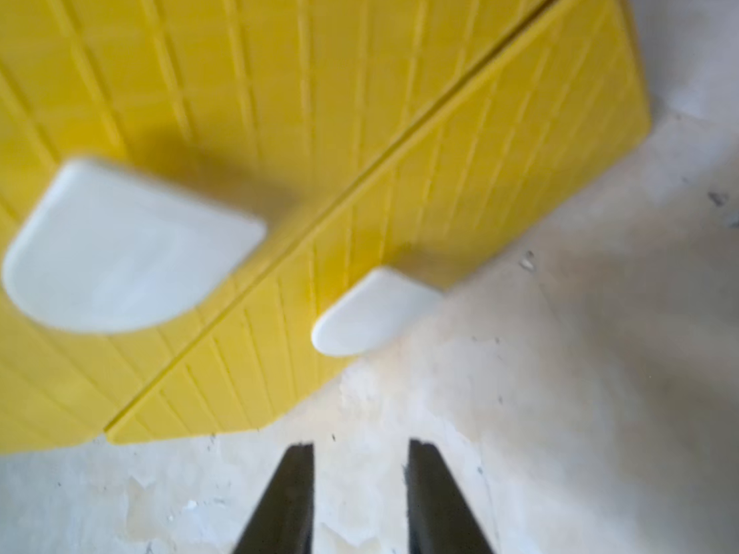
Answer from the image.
What's the left/right, up/down, in/out move that gets the jaws onto the white tab handles near 373,313 in centimetres? Count right and up and forward as positive.

(+1, +1, +4)

